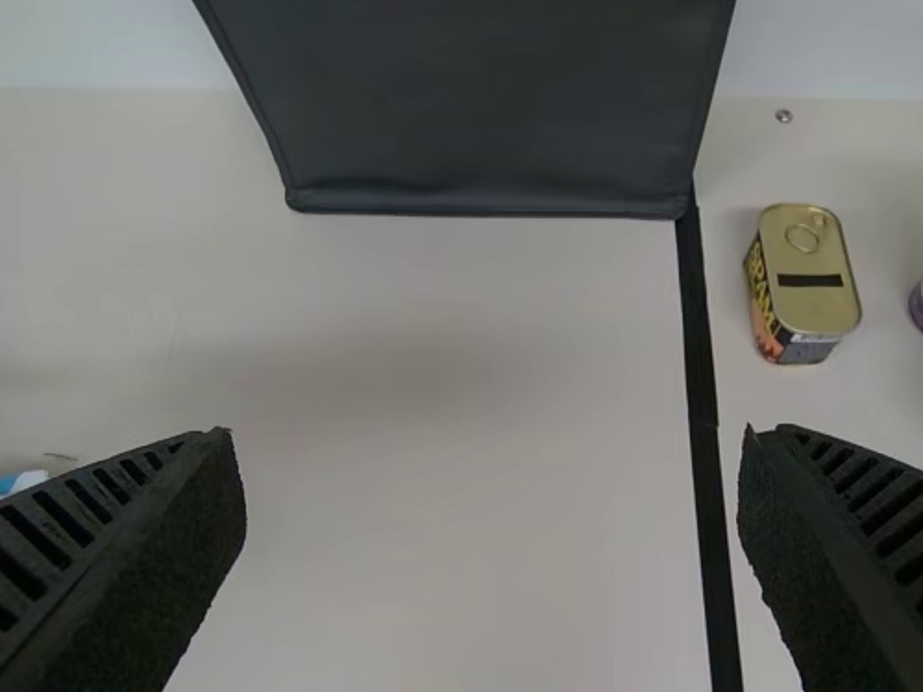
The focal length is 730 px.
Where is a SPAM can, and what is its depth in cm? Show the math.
Position in the image: (803, 291)
Opposite edges: (788, 204), (814, 363)
Size in pixels = √((814 − 788)² + (363 − 204)²) = 161 px
Real size ≈ 10.9 cm
Depth = focal length × real size ÷ size in pixels = 730 × 10.9 ÷ 161 = 49.4 cm
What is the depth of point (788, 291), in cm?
46.1
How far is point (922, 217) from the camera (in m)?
0.547
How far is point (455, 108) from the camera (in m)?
0.455
